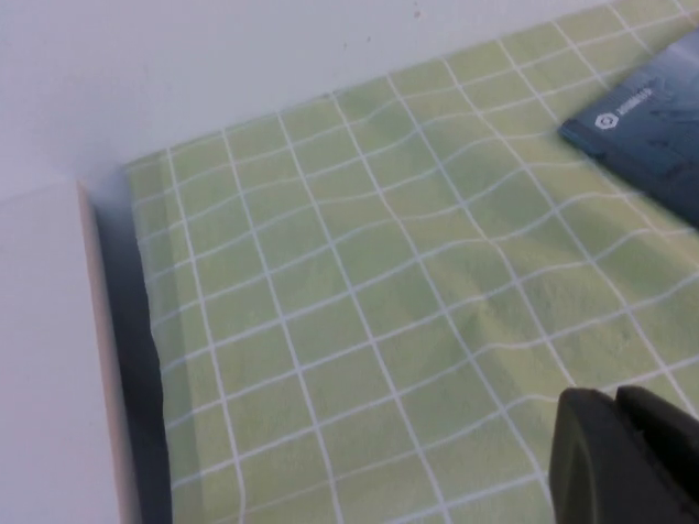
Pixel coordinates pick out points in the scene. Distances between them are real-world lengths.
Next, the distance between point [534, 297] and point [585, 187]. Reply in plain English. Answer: distance from point [534, 297] to point [585, 187] is roughly 10.8 centimeters
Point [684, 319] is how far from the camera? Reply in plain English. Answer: Point [684, 319] has a depth from the camera of 41.1 centimeters.
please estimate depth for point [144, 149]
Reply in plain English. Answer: In this image, the depth of point [144, 149] is roughly 64.1 centimeters.
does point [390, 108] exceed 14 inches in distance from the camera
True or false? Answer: true
